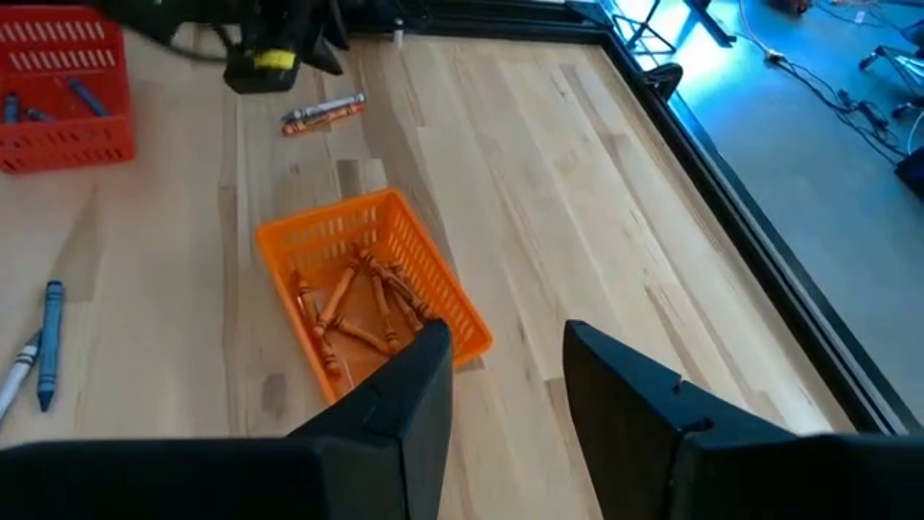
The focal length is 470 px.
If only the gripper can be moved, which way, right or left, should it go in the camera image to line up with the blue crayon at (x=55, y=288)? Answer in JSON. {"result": "left"}
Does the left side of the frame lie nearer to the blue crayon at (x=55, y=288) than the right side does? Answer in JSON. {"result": "yes"}
